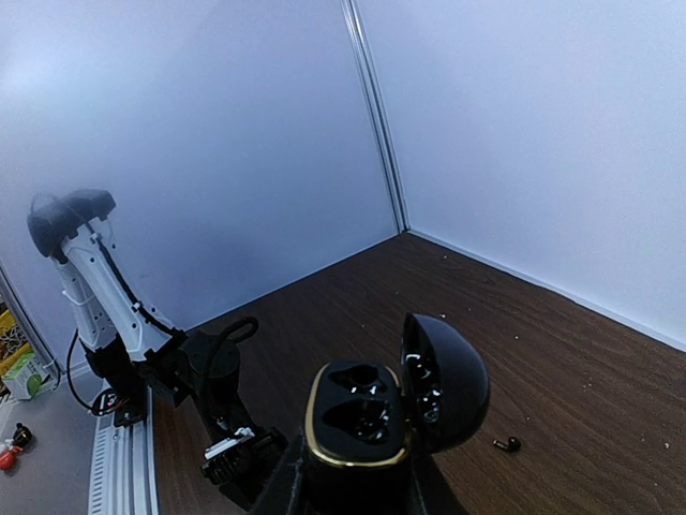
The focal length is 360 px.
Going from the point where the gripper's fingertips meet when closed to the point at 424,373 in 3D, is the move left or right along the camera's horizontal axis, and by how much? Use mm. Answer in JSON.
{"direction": "right", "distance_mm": 17}

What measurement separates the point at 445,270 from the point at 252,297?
1.549 feet

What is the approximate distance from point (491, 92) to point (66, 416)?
103.6 cm

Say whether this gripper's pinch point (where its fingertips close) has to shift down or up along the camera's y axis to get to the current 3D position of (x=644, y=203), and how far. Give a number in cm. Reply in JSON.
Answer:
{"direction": "up", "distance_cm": 12.7}

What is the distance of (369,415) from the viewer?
7.8 cm

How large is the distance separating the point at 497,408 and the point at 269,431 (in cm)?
27.8

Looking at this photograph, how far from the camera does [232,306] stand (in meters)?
0.87

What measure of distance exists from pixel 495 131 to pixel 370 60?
41.2 centimetres

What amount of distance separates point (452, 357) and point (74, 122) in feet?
2.78

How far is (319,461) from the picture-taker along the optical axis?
0.07m

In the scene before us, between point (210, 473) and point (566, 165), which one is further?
point (566, 165)

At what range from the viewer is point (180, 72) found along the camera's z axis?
665 mm

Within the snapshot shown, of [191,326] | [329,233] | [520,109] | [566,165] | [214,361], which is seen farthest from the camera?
[329,233]

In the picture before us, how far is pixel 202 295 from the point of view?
0.82m

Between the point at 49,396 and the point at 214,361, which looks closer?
the point at 214,361

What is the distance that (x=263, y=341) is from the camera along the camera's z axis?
26.19 inches

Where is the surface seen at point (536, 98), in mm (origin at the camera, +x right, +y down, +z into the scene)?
(299, -249, 488)

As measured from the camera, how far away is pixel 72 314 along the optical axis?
0.68 metres

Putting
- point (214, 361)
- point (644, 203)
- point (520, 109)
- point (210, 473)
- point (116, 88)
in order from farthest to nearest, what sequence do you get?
point (116, 88), point (520, 109), point (644, 203), point (214, 361), point (210, 473)

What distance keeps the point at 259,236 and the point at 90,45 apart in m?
0.61

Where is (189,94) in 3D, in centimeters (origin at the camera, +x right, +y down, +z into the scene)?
(-34.7, -34.9, 68.9)

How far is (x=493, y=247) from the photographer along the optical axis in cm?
72.3

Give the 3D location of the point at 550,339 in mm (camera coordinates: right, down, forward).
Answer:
(304, 127, 480)

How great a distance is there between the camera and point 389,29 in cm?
71.8

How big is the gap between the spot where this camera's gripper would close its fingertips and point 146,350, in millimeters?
381

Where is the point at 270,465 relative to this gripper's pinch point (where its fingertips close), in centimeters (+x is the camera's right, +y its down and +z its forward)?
(-8.5, 17.0, 24.7)

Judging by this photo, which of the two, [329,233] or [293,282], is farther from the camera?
[329,233]
